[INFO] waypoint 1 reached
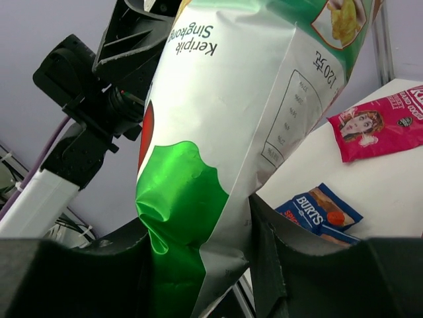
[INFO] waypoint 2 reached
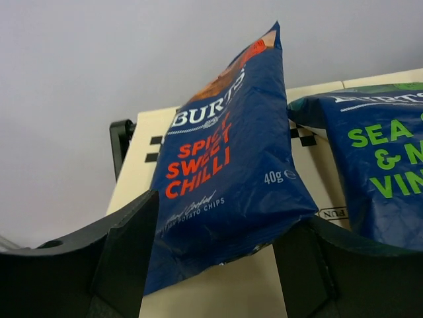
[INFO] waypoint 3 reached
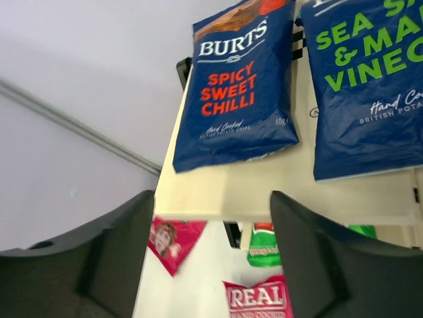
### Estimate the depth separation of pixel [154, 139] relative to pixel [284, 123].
about 62.8cm

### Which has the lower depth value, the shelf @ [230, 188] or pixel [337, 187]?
pixel [337, 187]

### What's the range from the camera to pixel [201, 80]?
about 26.7cm

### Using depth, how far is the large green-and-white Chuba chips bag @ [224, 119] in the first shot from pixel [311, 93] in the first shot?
about 3.9cm

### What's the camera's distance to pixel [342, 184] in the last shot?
about 17.5cm

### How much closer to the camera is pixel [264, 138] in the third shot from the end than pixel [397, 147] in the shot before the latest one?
5.8cm

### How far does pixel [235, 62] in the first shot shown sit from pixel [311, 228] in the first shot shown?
about 45.6cm

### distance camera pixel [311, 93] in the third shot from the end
about 10.2cm

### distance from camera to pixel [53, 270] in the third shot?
about 5.5cm

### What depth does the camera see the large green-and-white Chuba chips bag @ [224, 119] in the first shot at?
about 9.0cm

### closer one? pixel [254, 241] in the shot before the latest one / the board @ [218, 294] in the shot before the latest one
pixel [254, 241] in the shot before the latest one

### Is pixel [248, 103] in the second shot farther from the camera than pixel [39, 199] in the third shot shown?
no

